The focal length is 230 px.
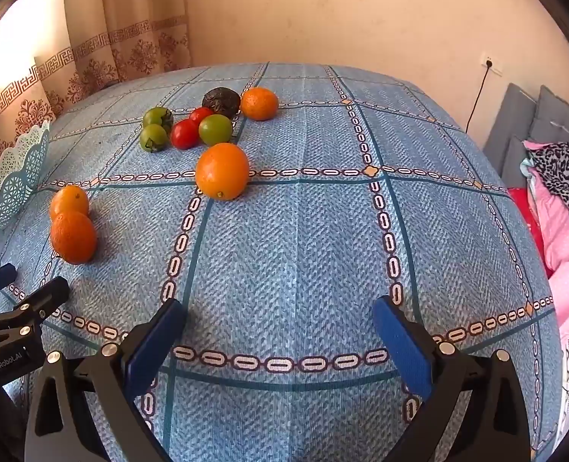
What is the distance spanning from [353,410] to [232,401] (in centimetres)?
5.4

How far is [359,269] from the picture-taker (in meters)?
0.121

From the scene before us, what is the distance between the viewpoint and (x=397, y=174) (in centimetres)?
16.4

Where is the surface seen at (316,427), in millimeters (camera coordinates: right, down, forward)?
(15, 85, 74)

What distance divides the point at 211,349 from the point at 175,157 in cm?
16.2

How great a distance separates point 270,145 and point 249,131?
33mm

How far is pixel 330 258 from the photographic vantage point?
0.125m

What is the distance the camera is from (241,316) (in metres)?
0.108

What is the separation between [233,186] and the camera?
13.8 cm

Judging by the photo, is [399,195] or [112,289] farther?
[399,195]

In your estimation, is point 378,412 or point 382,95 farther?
point 382,95

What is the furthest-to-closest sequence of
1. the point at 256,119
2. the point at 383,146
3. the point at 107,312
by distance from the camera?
1. the point at 256,119
2. the point at 383,146
3. the point at 107,312

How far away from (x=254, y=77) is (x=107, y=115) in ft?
0.811

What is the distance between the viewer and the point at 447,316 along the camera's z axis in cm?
9.7

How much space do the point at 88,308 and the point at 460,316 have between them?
8.63 inches

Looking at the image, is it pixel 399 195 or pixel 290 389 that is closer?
pixel 290 389

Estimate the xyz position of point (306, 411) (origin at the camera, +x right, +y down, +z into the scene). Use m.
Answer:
(0.010, 0.078, 0.079)

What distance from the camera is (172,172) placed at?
0.565ft

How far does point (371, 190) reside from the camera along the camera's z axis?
155 millimetres

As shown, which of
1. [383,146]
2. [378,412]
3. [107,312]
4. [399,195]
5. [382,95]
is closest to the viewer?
[378,412]

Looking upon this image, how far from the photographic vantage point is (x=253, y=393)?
0.279ft

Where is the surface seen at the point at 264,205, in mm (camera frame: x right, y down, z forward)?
(-13, -17, 150)

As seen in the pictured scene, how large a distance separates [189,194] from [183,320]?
0.090m
